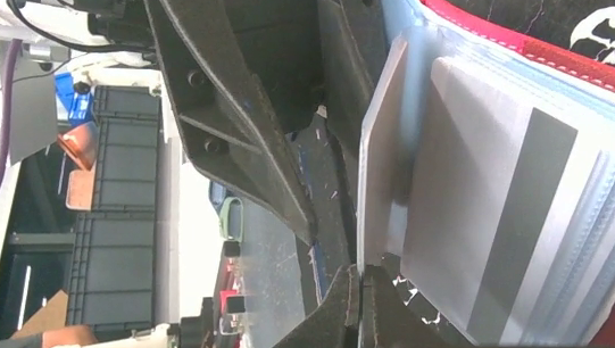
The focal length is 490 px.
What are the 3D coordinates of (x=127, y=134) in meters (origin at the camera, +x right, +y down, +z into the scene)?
(-0.925, -0.198, 2.729)

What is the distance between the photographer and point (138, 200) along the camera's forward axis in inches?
102.12

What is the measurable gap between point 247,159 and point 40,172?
2.92m

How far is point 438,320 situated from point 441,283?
78 millimetres

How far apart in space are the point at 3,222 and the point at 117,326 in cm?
88.1

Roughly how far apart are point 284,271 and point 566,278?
1.482ft

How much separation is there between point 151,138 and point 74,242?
2.142ft

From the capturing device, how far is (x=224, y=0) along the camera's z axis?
0.603ft

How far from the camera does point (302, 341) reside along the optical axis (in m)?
0.08

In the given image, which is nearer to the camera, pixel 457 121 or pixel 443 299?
pixel 457 121

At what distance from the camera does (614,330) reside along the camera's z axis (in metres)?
0.11

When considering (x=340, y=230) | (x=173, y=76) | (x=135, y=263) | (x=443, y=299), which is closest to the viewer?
(x=443, y=299)

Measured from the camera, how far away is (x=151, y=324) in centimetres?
233.2

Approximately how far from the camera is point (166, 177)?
2.66 metres

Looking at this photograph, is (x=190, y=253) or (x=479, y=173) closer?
(x=479, y=173)

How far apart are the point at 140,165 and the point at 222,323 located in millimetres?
1914

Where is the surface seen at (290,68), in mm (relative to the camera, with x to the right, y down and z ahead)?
(-6, -43, 208)

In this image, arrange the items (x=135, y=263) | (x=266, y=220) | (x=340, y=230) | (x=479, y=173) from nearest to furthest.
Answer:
(x=479, y=173) → (x=340, y=230) → (x=266, y=220) → (x=135, y=263)

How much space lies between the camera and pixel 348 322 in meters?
0.09

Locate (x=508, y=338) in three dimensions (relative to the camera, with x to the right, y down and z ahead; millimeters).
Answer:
(60, 49, 137)

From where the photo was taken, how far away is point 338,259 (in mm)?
380

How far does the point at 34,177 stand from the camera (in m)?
2.76

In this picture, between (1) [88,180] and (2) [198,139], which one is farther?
(1) [88,180]
